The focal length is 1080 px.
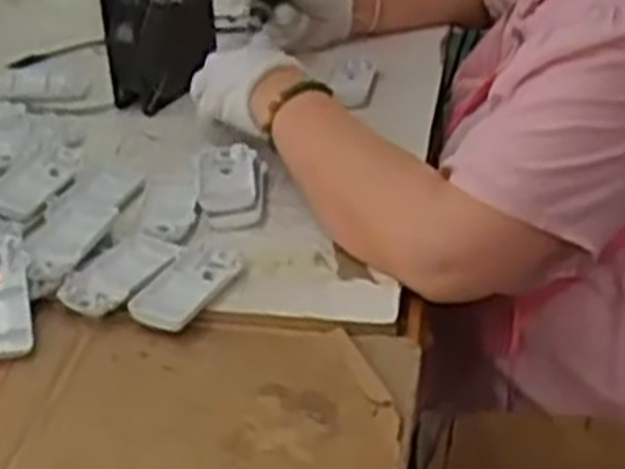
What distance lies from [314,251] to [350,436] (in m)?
0.18

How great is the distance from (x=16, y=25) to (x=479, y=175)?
63.2 centimetres

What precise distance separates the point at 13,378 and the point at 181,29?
436 mm

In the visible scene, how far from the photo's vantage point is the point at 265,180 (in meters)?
0.86

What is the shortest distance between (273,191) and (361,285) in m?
0.14

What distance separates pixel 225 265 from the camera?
766 mm

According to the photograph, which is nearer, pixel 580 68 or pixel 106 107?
pixel 580 68

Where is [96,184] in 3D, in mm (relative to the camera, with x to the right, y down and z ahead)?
(-171, -39, 858)

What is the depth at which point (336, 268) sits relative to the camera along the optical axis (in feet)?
2.52

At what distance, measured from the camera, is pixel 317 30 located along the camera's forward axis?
103.9 centimetres

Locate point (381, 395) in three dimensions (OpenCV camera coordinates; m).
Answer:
(0.043, 0.100, 0.666)

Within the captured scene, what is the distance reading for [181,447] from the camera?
2.102 ft

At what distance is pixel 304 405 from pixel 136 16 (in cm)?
42.7

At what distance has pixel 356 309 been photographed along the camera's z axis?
2.411ft

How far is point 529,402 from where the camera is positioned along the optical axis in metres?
0.91

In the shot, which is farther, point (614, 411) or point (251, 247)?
point (614, 411)

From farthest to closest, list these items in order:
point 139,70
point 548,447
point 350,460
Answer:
point 139,70 → point 548,447 → point 350,460

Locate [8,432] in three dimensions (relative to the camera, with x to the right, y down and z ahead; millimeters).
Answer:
(-181, 118, 640)

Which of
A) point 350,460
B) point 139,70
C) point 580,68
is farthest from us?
point 139,70

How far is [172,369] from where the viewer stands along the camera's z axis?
0.70 meters

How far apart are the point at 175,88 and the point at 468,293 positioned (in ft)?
1.26

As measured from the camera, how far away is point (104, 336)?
0.72 meters
